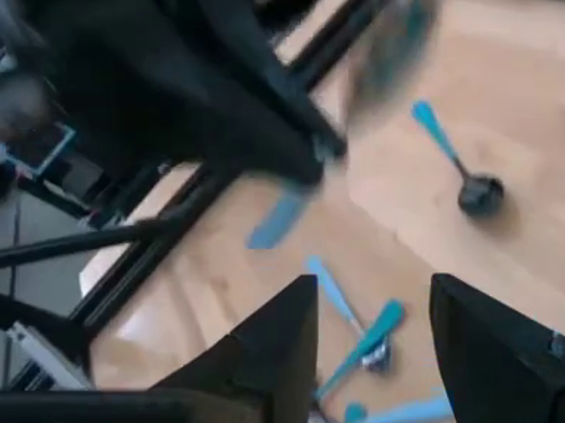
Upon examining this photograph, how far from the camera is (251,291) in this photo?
1.834 feet

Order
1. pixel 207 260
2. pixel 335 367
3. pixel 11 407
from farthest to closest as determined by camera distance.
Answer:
1. pixel 207 260
2. pixel 335 367
3. pixel 11 407

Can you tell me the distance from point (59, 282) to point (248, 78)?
3032 mm

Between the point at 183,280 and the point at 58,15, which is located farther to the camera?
the point at 183,280

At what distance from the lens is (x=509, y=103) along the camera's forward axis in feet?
1.468

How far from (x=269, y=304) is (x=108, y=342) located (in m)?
0.688

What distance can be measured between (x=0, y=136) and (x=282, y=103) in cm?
8.1

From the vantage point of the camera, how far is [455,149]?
1.521ft

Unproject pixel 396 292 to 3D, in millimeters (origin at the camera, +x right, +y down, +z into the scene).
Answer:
(103, 74, 426)

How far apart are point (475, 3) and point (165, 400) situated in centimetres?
63.2

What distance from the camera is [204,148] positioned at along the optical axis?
15.6cm

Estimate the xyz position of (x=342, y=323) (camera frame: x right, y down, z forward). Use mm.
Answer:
(58, 106, 448)

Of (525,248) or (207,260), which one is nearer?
(525,248)

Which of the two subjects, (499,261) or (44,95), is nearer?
(44,95)

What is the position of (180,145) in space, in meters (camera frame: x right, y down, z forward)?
(-0.033, -0.022, 0.160)

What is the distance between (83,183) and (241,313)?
2.492m

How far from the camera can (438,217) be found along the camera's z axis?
436 millimetres

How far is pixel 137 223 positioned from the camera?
70.0 cm

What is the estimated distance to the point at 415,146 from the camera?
50.4 centimetres

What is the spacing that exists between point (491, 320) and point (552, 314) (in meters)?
0.302

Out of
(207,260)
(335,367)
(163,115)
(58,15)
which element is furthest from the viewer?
(207,260)

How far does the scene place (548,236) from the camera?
1.173ft

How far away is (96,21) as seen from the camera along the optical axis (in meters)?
0.131
